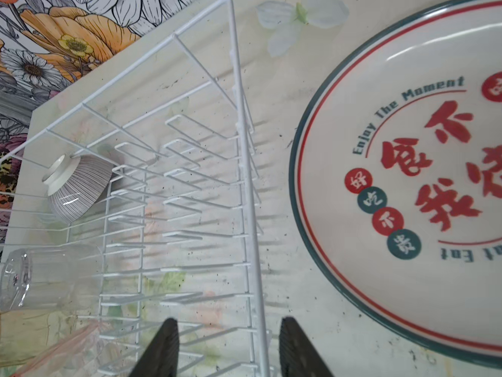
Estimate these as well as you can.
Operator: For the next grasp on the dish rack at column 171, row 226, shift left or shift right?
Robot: left
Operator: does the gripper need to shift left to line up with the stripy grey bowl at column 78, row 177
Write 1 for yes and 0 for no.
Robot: 1
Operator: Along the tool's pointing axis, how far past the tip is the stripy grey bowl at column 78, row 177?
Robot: 27.1 cm
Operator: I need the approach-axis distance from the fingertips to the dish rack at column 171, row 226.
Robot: 21.2 cm
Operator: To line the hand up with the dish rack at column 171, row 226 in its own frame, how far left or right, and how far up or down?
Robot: 7.0 cm left / 10.4 cm down
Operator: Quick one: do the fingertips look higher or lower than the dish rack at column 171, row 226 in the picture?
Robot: lower
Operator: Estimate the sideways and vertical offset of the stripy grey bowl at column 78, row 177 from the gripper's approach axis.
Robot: 21.1 cm left / 6.5 cm down
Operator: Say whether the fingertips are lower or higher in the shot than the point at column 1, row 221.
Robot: lower
